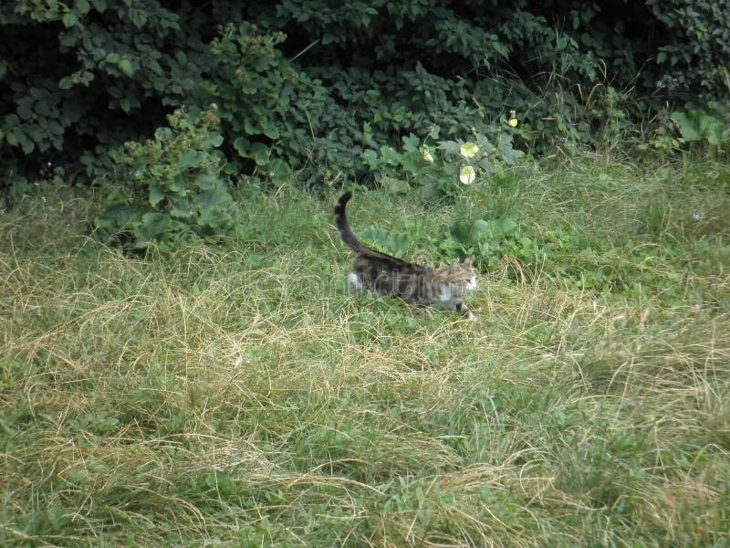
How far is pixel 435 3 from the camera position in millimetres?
8258

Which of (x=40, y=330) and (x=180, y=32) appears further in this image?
(x=180, y=32)

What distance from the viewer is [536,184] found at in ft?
22.8

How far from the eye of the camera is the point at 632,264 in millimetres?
5859

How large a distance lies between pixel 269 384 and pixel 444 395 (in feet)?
2.71

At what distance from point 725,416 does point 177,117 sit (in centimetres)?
402

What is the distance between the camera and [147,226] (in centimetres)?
591

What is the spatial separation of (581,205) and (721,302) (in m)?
1.73

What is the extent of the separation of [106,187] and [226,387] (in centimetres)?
347

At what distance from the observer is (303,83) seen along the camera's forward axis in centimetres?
783

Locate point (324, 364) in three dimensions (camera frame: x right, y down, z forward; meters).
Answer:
(-0.20, 0.45, 4.53)

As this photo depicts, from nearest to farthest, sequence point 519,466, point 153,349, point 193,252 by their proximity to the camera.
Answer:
point 519,466 < point 153,349 < point 193,252

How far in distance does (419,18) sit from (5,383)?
5.25 meters

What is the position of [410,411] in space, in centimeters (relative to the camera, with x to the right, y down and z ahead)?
(21, 63, 419)

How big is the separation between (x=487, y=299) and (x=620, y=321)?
82 centimetres

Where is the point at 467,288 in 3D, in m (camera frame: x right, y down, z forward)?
(0.61, 0.08, 5.42)

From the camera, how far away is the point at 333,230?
20.9ft

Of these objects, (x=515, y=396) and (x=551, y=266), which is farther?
(x=551, y=266)

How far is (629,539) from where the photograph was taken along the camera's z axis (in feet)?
10.8

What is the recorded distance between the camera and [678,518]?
3.30 m

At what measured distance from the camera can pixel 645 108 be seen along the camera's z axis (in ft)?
28.0

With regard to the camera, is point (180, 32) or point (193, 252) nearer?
point (193, 252)

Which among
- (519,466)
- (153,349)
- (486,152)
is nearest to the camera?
(519,466)
